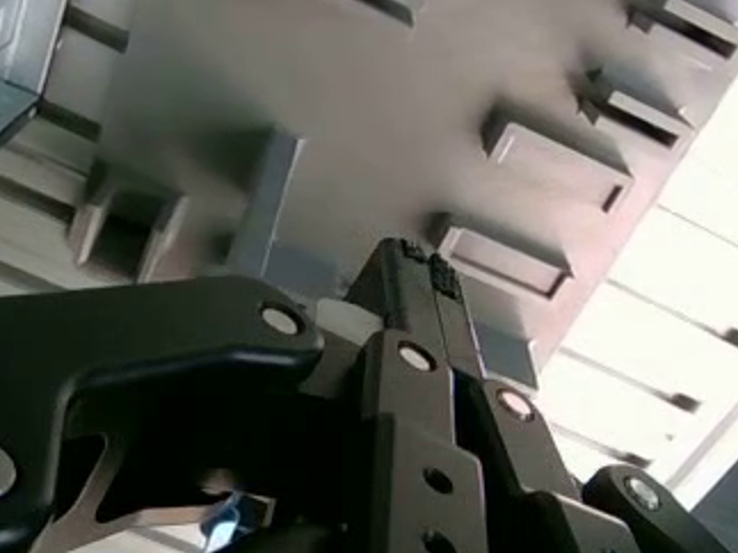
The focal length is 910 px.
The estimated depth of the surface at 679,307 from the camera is 16.1 inches.
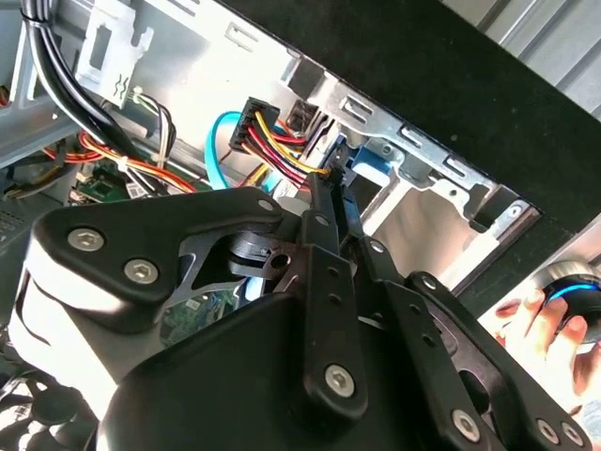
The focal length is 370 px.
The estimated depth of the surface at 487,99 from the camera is 4.9 inches.
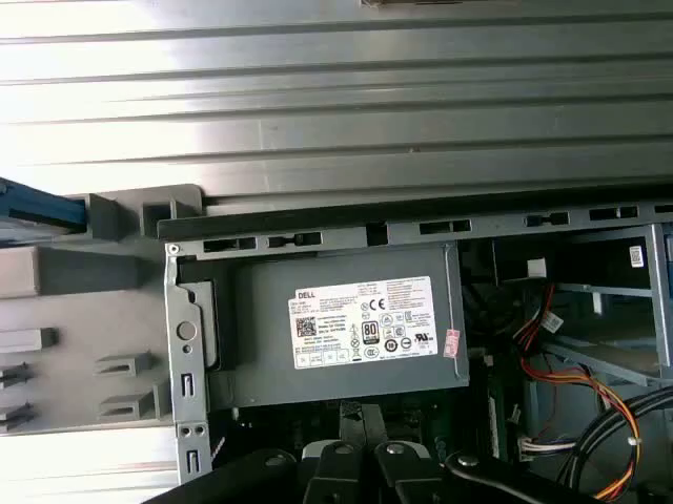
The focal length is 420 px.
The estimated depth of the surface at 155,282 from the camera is 14.7 inches.
